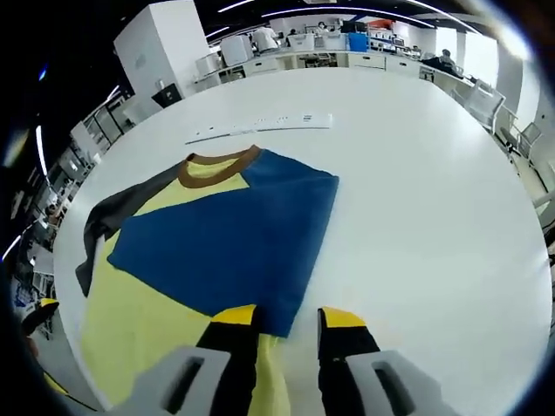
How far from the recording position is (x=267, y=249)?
145mm

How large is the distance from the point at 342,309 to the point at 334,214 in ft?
0.269

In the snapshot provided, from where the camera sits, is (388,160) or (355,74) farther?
(355,74)

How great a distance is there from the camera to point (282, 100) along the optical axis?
36.8 cm

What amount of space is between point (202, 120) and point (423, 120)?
0.503 meters

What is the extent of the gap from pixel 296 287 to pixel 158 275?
0.144 m

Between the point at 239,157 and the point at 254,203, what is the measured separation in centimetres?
9.5

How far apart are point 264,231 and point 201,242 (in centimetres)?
6.6

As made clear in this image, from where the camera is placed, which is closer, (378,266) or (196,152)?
(378,266)

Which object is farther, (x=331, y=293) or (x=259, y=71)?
(x=259, y=71)

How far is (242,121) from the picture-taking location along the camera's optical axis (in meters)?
0.334

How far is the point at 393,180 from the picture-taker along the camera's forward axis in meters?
0.166

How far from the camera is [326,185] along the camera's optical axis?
173 mm

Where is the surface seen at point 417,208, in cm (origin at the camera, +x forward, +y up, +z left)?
(13.9, 0.2, -13.4)

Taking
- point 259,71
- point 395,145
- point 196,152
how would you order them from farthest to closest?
point 259,71
point 196,152
point 395,145

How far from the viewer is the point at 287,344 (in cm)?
10.0

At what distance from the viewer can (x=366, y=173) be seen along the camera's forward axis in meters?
0.179

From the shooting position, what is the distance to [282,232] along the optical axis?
152 mm

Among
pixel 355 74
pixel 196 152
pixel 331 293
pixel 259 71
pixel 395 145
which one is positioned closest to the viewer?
pixel 331 293

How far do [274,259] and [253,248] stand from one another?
0.022m

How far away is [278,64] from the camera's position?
1.591 metres

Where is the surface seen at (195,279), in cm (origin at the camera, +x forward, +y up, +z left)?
(14.3, -6.2, 7.5)

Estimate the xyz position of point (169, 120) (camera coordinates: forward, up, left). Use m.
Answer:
(0.579, 0.354, 0.428)
